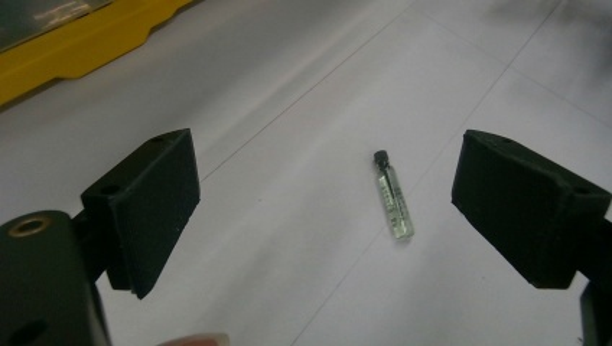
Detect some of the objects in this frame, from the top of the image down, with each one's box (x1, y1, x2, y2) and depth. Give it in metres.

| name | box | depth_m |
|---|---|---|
| yellow plastic container | [0, 0, 192, 105] | 0.186 |
| small glass vial | [374, 150, 414, 241] | 0.175 |

